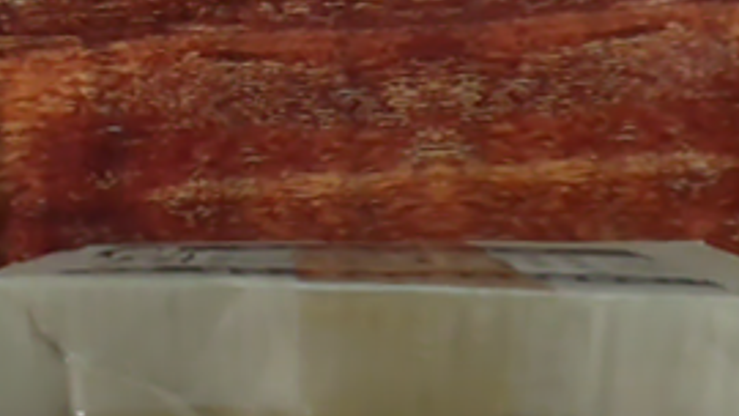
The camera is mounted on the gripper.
Could you estimate how far pixel (302, 99) is from the camera, in cm? Number only. Answer: 39.8
distance from camera to pixel (201, 39), in cm? Number only. Answer: 39.6
please estimate depth for pixel (515, 88)
I need it in cm. Number only. Answer: 40.2
